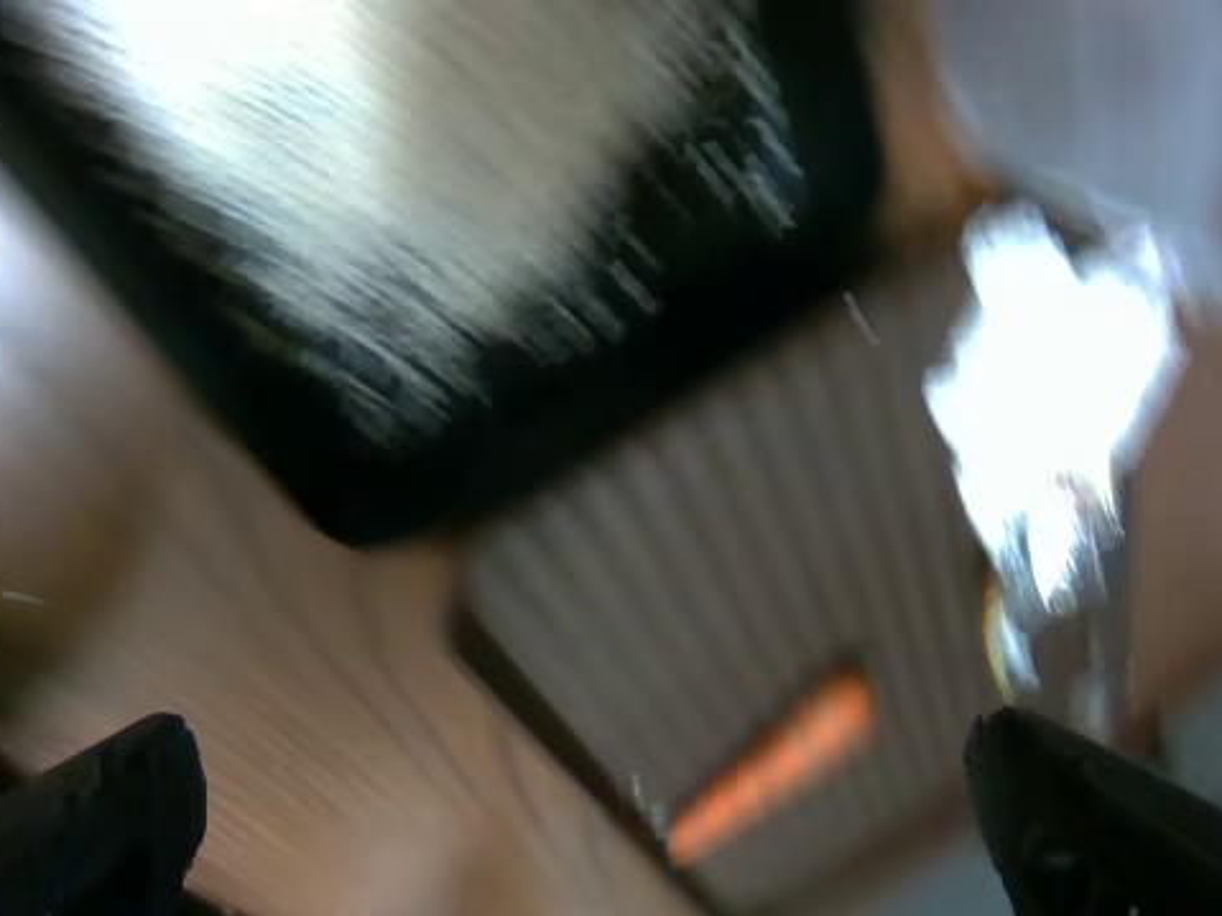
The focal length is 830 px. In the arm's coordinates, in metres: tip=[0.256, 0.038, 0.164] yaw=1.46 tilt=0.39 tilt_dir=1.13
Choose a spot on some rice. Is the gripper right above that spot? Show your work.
Rice: at (447, 177)
Going straight down, the gripper lands at: (356, 264)
Error right in the image ≈ 0.028 m
Error up in the image ≈ 0.021 m
Image right, in the arm's axes = (cos(yaw), sin(yaw)) = (cos(1.46), sin(1.46)) = (0.111, 0.994)
Image up, in the arm's axes = (-sin(yaw), cos(yaw)) = (-0.994, 0.111)
Move = error right × image right + error up × image up = 0.028 × (0.111, 0.994) + 0.021 × (-0.994, 0.111) = (-0.018, 0.030) m
Target = tip + move = (0.256, 0.038) + (-0.018, 0.030) = (0.238, 0.068) m
Distance to move = √((-0.018)² + 0.030²) = 0.035 m
Lined up (within 0.02 m)? 0.035 ≥ 0.02, so no
